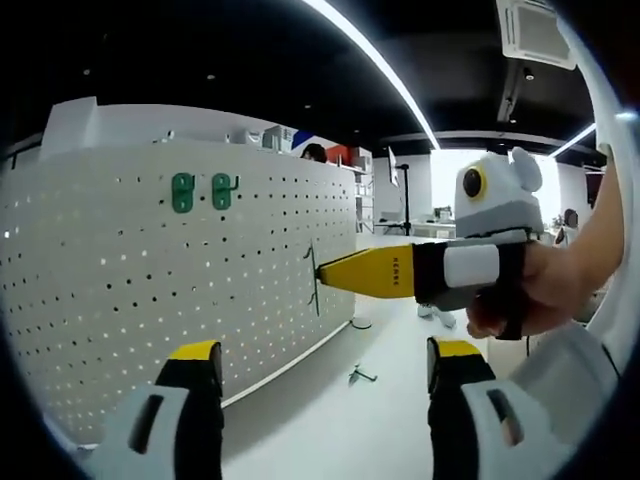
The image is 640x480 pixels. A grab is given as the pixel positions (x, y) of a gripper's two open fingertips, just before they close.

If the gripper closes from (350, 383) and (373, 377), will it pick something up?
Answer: No

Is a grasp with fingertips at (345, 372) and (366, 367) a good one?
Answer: Yes

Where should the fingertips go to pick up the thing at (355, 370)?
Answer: [[355, 386], [359, 360]]

